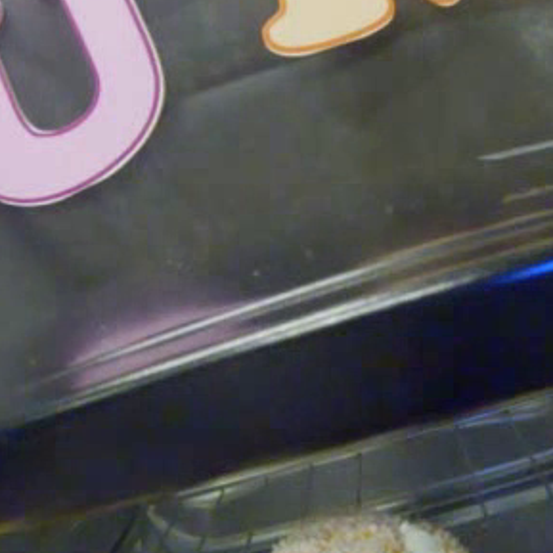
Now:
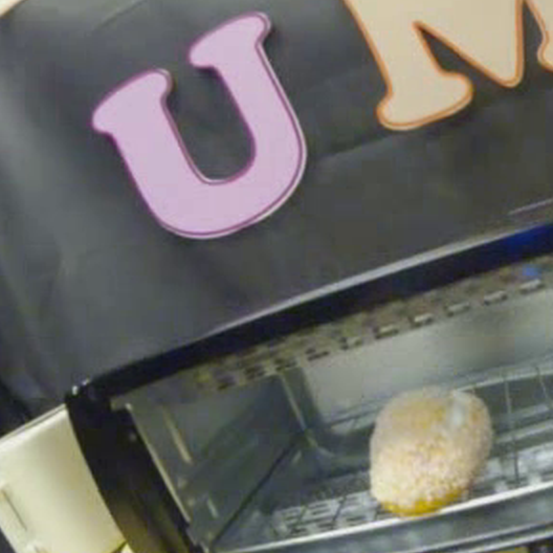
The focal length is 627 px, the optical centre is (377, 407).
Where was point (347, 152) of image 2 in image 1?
[220, 87]
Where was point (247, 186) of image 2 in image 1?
[88, 136]
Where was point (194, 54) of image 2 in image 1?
out of view
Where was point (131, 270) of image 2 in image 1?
out of view
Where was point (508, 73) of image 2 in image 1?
out of view
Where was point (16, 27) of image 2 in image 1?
out of view
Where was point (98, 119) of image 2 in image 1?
out of view
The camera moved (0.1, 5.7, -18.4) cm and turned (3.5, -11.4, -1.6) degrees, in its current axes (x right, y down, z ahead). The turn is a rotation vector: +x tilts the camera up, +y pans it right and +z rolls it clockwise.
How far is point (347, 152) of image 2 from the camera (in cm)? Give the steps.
Same point in image 1: (220, 87)
Lens distortion: too large to triangulate
Depth ≈ 68.0 cm
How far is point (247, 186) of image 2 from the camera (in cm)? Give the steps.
Same point in image 1: (88, 136)
Lens distortion: too large to triangulate
Depth ≈ 72.4 cm
